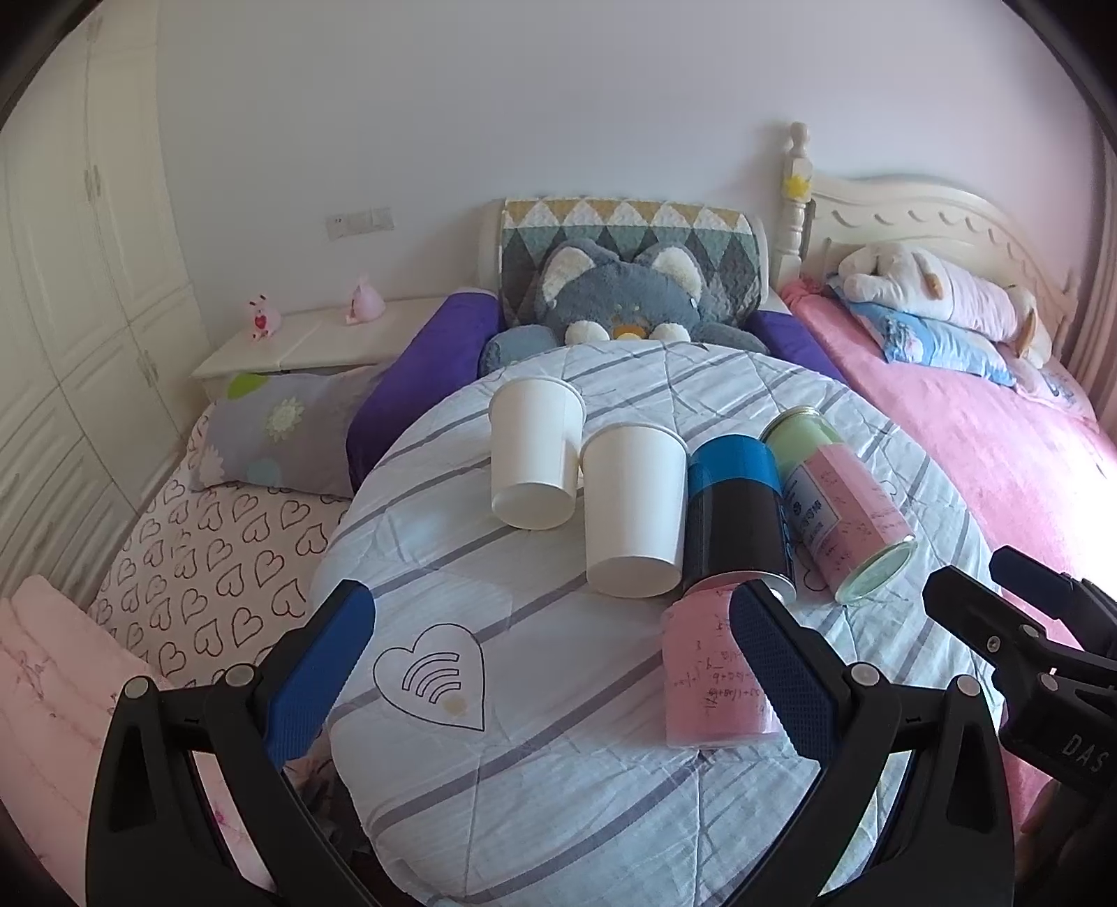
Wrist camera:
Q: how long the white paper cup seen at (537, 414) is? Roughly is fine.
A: roughly 10 cm
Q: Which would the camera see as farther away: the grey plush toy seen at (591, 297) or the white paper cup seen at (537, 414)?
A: the grey plush toy
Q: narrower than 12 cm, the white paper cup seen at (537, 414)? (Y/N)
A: Y
